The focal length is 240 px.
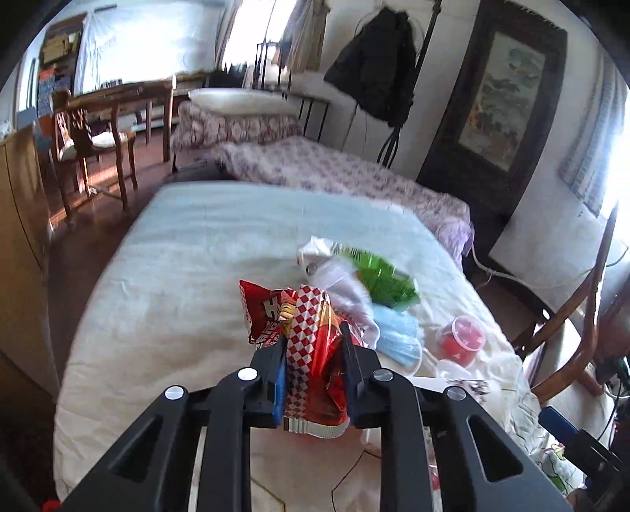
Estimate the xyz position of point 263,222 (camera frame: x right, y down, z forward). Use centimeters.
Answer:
(-6.8, -5.9, 30.1)

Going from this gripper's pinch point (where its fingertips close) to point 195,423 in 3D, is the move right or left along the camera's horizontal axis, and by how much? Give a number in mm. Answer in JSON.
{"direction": "left", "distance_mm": 40}

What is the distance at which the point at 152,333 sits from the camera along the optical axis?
0.515ft

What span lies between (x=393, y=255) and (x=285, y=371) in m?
0.260

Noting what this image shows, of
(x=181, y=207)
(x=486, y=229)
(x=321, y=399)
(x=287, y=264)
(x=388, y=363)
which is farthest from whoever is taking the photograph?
(x=486, y=229)

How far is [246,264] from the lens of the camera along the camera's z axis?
241 mm

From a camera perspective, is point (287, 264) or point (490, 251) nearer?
point (287, 264)

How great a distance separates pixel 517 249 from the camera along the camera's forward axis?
1.101 metres

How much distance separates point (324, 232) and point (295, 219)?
0.146ft

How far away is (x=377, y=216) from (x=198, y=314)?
1.025 ft

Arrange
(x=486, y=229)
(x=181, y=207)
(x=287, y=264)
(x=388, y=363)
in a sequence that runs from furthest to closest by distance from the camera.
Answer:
(x=486, y=229), (x=181, y=207), (x=287, y=264), (x=388, y=363)

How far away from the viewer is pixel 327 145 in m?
1.698

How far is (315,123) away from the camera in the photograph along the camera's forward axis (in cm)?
169.8

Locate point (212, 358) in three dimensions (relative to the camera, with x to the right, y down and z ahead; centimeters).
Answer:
(-7.7, 6.6, 15.9)

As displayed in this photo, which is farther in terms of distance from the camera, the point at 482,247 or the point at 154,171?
the point at 154,171

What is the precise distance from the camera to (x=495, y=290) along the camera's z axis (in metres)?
1.224

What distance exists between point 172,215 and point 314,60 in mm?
1845

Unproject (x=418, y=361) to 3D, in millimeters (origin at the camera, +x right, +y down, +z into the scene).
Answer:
(89, 81, 188)

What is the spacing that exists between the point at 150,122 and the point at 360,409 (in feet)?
9.689

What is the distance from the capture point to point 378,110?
1039mm

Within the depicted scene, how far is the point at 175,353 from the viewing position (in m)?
0.152

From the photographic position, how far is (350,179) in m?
1.102

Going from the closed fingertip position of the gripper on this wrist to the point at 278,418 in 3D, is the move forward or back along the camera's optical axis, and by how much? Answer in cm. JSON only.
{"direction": "back", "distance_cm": 6.5}

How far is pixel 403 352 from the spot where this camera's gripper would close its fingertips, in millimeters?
101

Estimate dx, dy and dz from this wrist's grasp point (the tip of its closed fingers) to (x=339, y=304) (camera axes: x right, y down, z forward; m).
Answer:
(0.017, -0.009, 0.045)

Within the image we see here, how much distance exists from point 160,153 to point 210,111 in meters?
1.184
